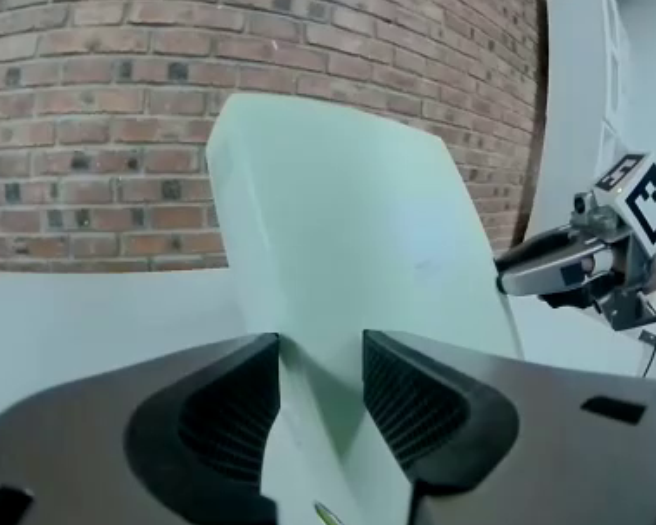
How far into the scene is the book at <350, 246>, counting from the camera?
4.9 in

Judge whether the spot at <364, 68> lies more than 35 in away from the camera. Yes or no?
no

Is it the case that the spot at <263, 193> is closer to the camera than the spot at <101, 265>? Yes or no?
yes

camera distance: the spot at <177, 70> less than the spot at <390, 252>? Yes or no?
no

Find which of the spot at <281, 30> and the spot at <241, 233> lies farther from the camera.
the spot at <281, 30>

